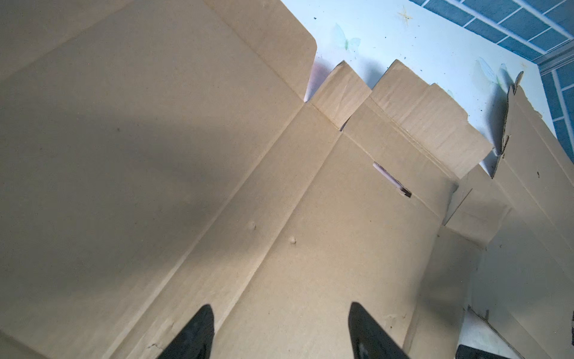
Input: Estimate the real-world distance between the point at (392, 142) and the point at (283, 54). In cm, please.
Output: 16.8 centimeters
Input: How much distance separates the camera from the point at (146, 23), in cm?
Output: 17.7 centimeters
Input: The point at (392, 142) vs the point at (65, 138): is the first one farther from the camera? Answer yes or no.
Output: Yes
